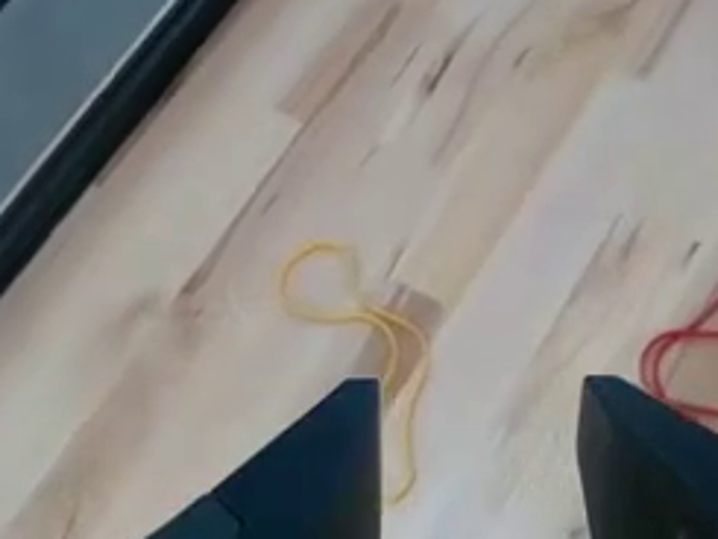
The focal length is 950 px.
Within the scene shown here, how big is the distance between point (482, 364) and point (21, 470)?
0.227m

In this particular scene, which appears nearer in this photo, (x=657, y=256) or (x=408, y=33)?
(x=657, y=256)

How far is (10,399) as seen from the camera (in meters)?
0.484

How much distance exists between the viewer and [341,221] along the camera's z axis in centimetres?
47.6

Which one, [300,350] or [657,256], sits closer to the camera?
[657,256]

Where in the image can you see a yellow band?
[353,309]

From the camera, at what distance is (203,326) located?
1.547ft

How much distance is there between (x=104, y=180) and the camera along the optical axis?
0.535m

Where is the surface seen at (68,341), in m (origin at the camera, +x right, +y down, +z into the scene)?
(-0.147, 0.036, 0.491)

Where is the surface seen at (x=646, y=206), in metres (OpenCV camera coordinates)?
(0.132, -0.029, 0.430)

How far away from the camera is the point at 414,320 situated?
0.439 m

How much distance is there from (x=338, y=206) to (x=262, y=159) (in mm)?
57

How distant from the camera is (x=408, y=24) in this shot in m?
0.523

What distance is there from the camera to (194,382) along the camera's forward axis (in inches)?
18.05

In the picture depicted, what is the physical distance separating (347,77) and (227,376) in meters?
0.177

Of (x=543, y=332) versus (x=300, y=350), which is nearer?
(x=543, y=332)

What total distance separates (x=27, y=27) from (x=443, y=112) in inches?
69.31

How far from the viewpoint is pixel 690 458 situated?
0.082 meters
